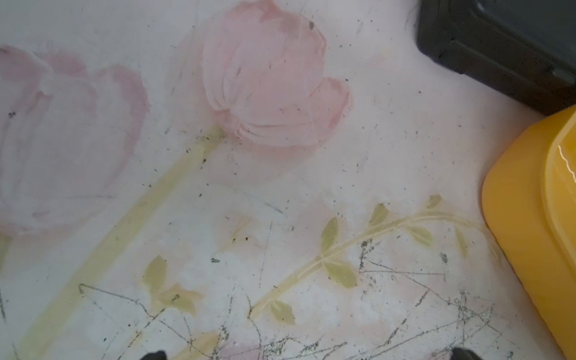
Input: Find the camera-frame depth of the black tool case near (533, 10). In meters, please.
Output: 0.226 meters
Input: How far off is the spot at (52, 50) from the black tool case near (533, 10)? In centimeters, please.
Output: 32.9 centimeters
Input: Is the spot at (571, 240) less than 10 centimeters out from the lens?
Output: no
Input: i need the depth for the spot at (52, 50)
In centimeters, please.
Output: 18.2 centimeters
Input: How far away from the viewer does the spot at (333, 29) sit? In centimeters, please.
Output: 24.4 centimeters
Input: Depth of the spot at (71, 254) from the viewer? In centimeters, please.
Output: 16.7 centimeters
